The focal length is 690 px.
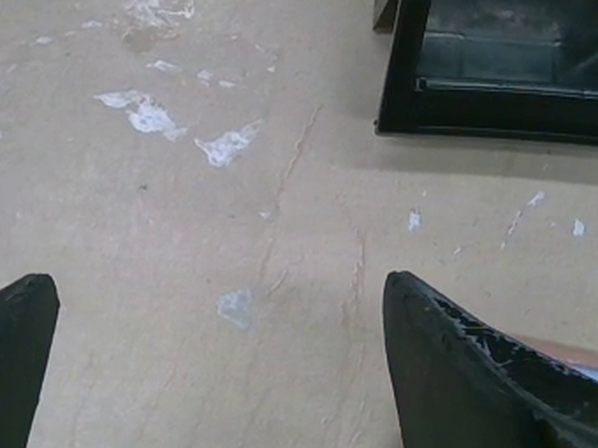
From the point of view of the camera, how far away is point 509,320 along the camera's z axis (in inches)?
11.88

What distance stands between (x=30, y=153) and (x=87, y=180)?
0.093 feet

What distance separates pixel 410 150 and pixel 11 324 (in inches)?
8.50

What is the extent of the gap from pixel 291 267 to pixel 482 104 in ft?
0.342

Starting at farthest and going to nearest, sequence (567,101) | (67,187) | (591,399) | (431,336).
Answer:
(67,187)
(567,101)
(431,336)
(591,399)

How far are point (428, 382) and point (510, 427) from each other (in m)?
0.033

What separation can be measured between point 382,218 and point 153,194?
0.329 ft

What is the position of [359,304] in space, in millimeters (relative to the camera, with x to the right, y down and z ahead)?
(26, 34, 300)

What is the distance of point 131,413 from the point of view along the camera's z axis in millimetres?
296

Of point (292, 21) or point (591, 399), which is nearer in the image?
point (591, 399)

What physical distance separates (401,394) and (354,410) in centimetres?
17.3

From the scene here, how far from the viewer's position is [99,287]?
296 millimetres

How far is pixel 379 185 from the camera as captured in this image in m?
0.301

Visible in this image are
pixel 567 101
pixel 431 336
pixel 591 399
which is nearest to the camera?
pixel 591 399

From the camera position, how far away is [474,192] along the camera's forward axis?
0.992 feet

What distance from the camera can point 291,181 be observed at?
300mm

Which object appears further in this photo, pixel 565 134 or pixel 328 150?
pixel 328 150

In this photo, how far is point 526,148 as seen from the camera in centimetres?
30.3

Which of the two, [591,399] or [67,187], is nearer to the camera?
[591,399]

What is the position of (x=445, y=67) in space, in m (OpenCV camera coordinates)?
(0.064, -0.069, 0.301)

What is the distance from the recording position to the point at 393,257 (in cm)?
30.1

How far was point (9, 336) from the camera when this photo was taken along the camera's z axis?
11.5 centimetres

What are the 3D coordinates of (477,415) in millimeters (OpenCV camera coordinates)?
(23, 25, 92)
